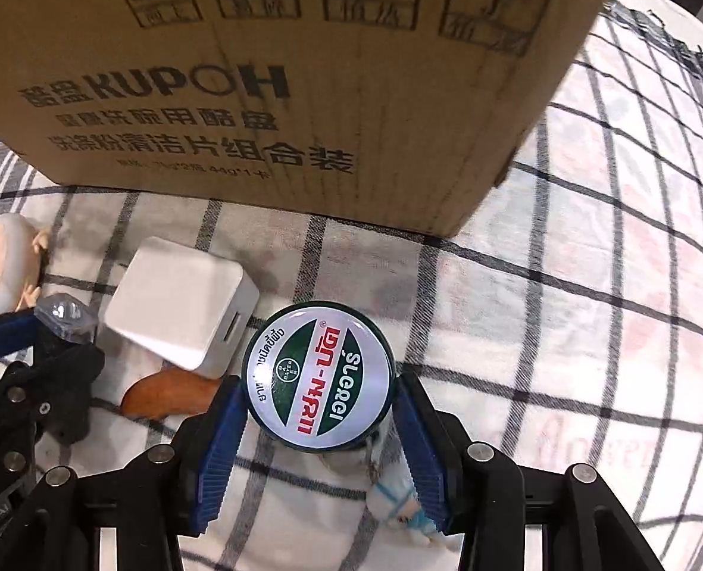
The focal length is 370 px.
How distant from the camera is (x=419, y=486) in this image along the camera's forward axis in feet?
0.272

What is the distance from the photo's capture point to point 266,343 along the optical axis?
10.9 cm

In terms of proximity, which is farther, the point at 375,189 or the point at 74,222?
the point at 74,222

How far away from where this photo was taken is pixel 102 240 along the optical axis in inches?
6.37

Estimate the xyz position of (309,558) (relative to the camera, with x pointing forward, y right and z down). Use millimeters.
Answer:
(128, -15, 120)

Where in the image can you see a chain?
[396,504]

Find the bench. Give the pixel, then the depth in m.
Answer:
[581,355], 0.150 m

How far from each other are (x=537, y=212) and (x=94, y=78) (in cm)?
19.1

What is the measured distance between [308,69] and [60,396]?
13.2cm

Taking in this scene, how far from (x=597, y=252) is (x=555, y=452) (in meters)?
0.102

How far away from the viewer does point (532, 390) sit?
14.6cm

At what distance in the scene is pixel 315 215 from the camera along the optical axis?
0.537 feet

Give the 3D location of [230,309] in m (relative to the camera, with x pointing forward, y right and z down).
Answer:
(0.128, -0.044, 0.009)

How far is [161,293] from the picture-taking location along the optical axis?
0.420 ft

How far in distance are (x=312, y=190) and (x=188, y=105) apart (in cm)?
5.8

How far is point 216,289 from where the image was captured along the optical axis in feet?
0.420

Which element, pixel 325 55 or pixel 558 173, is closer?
pixel 325 55

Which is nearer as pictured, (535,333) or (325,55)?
(325,55)

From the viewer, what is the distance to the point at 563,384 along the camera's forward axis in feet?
0.481
